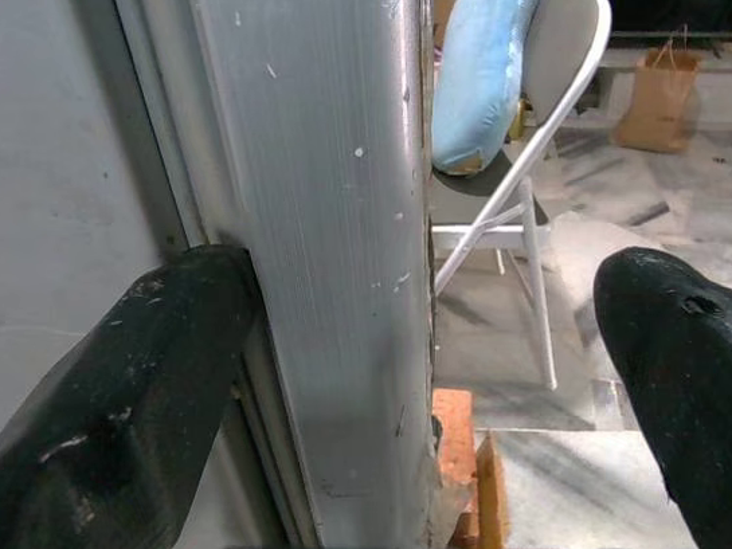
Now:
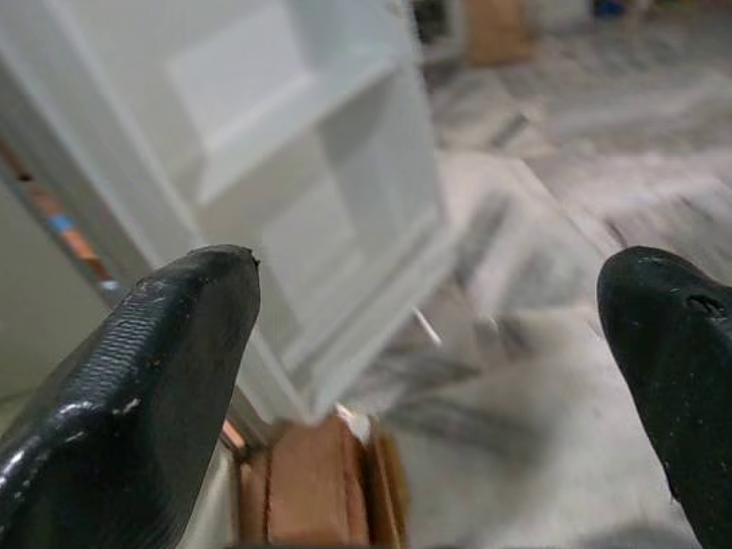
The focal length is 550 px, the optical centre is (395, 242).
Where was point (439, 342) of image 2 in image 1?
[556, 386]
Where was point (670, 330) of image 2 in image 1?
on the gripper
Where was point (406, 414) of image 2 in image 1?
[514, 442]
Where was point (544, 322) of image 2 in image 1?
hidden
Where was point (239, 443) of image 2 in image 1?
hidden
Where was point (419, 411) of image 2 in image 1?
[528, 444]
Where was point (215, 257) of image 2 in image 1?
on the gripper
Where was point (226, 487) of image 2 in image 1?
hidden
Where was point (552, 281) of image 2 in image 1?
hidden
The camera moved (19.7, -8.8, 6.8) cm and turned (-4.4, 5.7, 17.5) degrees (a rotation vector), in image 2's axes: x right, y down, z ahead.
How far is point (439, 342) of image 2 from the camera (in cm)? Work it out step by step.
Same point in image 1: (556, 386)
Lens distortion: small
Without the rotation = (556, 386) rotated by (4.4, -5.7, -17.5) degrees = (525, 295)
Disparity in x = 525 - 439 = 86 px
Pixels from centre = 525 - 395 = 130 px
Depth = (focal length * move right - pixels from centre * move ahead) / disparity = (550 * 19.7 - 130 * 6.8) / 86 = (10835 - 884) / 86 = 9951 / 86 = 115.7 cm
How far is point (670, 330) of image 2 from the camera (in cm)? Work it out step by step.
Same point in image 1: it moves with the camera, so can't triangulate
Estimated depth ~ 7.7 cm
